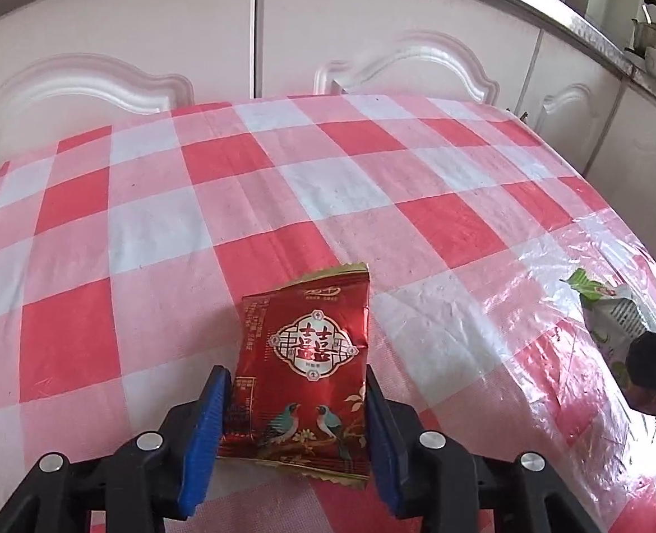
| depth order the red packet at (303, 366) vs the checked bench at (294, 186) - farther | the checked bench |
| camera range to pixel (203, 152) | 226 millimeters |
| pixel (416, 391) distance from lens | 131 millimeters |
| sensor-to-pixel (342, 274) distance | 129 millimeters |
